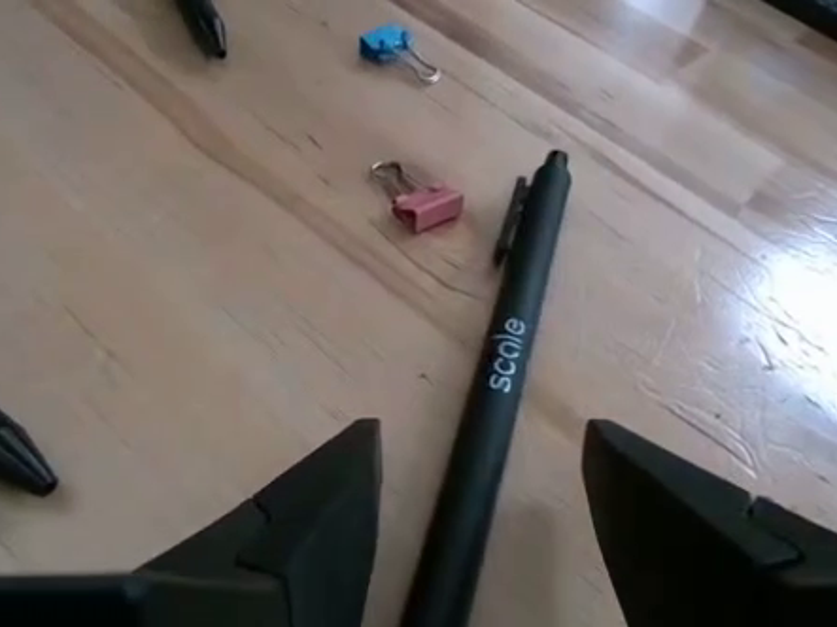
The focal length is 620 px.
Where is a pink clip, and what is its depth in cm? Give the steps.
Pixel: (427, 208)
Edges: (397, 218), (463, 196)
Size in pixels = √((463 − 397)² + (218 − 196)²) = 70 px
Real size ≈ 1.7 cm
Distance from the camera = focal length × real size / size in pixels = 620 × 1.7 / 70 = 15.1 cm
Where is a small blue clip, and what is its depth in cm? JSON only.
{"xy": [386, 44], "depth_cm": 18.5}
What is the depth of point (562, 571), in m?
0.105
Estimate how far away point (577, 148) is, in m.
0.178
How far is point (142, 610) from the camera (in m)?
0.035
